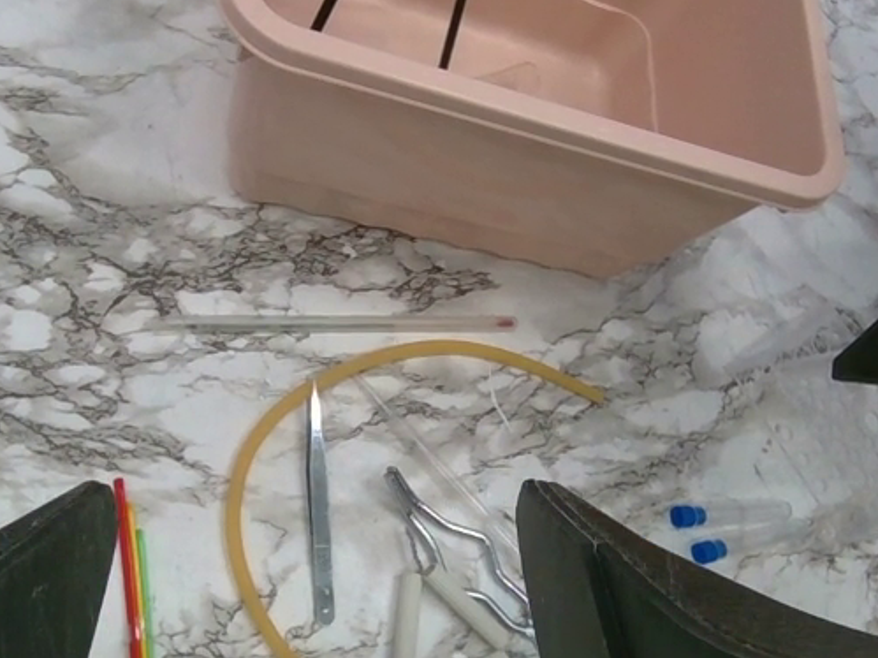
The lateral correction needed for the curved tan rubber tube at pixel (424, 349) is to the right.
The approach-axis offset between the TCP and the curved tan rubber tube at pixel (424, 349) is 0.207 m.
